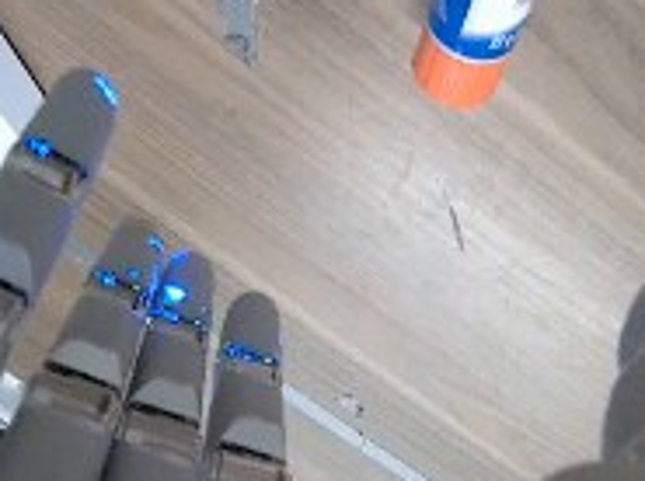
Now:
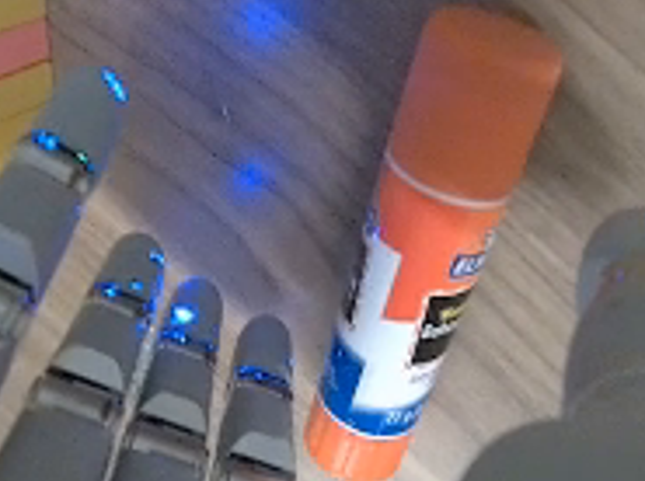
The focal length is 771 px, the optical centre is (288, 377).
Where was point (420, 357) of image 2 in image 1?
out of view
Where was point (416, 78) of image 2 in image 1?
out of view
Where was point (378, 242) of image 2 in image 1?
out of view
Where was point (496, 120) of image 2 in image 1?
out of view
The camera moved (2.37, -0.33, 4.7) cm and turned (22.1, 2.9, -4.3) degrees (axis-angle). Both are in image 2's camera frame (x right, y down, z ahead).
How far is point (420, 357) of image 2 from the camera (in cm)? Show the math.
Same point in image 1: out of view, so can't triangulate
Depth: about 17.5 cm
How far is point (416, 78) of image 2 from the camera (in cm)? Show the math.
Same point in image 1: out of view, so can't triangulate
Depth: about 14.7 cm
